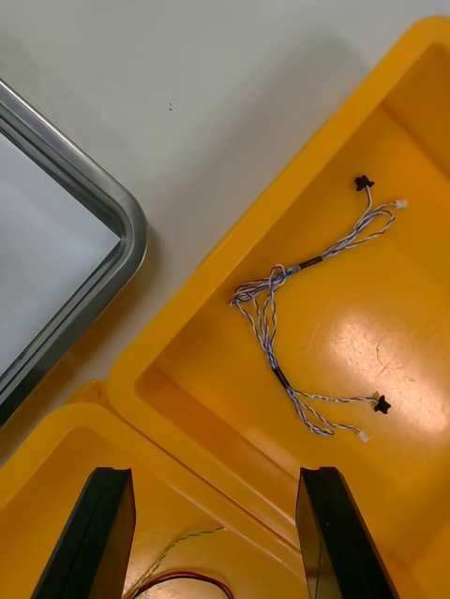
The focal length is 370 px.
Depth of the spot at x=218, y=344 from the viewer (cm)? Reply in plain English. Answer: In camera coordinates, the spot at x=218, y=344 has a depth of 28.2 cm.
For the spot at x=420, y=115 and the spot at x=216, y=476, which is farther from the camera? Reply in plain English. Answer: As for the spot at x=420, y=115 and the spot at x=216, y=476, the farther away is the spot at x=420, y=115.
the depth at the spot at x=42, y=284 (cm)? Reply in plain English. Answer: The scene depth at the spot at x=42, y=284 is 26.2 cm.
